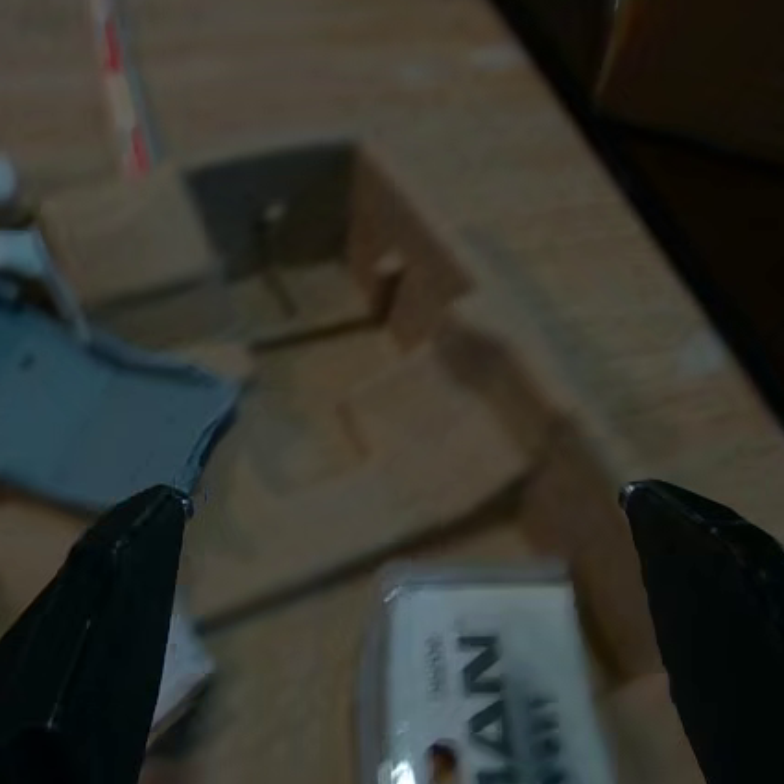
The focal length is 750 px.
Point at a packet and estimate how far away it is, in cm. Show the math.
Position in the image: (498, 722)
Opposite edges: (356, 709), (596, 706)
Apparent size = √((596 - 356)² + (709 - 706)²) = 240 px
Actual size ≈ 5.0 cm
Distance = focal length × actual size / apparent size = 750 × 5.0 / 240 = 15.6 cm
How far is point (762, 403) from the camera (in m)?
0.231
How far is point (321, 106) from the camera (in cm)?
32.1
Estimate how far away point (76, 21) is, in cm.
35.5
